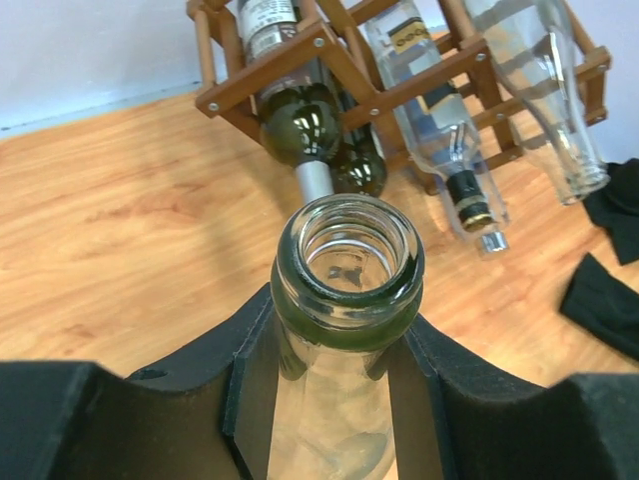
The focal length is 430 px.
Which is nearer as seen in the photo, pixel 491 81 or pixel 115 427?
pixel 115 427

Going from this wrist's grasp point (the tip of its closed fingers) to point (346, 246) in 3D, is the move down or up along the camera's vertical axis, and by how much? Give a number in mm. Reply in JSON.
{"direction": "up", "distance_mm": 19}

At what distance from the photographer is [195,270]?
464 millimetres

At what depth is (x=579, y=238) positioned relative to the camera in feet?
2.058

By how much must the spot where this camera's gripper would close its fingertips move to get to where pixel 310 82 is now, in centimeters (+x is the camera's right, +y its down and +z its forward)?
(-1.4, -15.4, 21.9)

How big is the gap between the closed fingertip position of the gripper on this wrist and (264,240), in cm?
35.8

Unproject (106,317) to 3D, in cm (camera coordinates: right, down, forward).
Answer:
(-20.4, 7.4, 42.0)

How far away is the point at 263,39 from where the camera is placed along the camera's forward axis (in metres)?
0.392

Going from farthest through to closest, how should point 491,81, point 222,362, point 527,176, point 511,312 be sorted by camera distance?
point 527,176 → point 511,312 → point 491,81 → point 222,362

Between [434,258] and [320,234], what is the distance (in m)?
0.474

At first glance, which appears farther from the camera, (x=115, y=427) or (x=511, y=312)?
(x=511, y=312)

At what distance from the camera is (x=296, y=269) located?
8.8cm

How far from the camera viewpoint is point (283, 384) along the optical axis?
0.426 ft

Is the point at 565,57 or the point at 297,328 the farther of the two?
the point at 565,57

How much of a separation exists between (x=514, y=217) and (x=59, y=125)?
0.602 m

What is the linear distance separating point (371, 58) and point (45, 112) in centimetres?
38.1

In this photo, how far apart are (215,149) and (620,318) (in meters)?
0.565

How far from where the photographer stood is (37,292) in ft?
1.364

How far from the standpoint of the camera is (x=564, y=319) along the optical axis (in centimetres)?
55.1

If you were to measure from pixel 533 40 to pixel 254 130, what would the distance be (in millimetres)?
272

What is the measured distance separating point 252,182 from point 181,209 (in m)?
0.091

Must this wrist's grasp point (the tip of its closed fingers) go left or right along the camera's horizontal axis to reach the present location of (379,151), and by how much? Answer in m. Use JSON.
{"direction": "right", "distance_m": 0.059}

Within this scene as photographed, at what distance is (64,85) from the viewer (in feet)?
1.635

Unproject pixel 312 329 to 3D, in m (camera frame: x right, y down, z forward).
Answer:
(-0.001, 0.019, 0.090)

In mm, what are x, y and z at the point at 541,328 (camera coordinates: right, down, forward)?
(284, 113, 535)

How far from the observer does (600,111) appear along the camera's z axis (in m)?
0.496

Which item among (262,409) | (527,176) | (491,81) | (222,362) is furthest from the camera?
(527,176)
